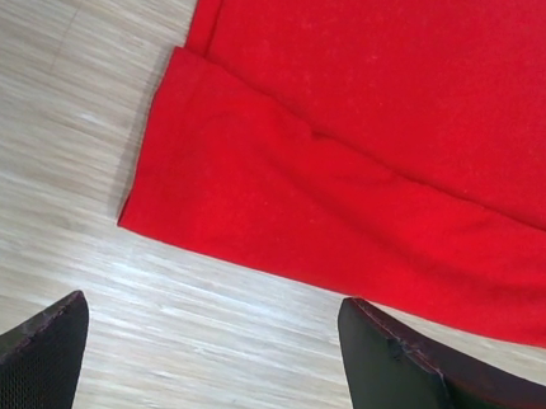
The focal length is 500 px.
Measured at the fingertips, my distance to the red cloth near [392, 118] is 242 millimetres.
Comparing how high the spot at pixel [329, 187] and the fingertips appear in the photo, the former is higher.
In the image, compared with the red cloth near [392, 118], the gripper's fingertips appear lower.
